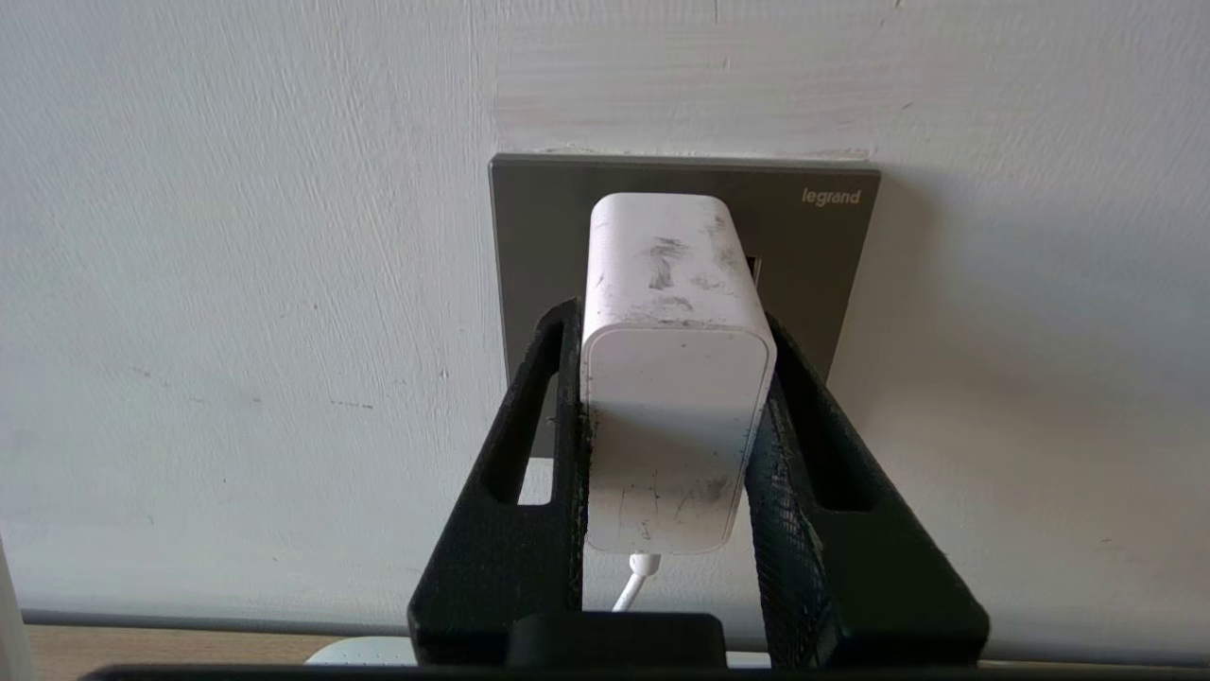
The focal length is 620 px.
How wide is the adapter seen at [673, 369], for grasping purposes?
about 3.0cm
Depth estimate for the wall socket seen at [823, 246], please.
about 15.1cm
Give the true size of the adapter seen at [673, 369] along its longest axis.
about 7.2cm
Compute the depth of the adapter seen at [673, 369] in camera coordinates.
about 9.6cm
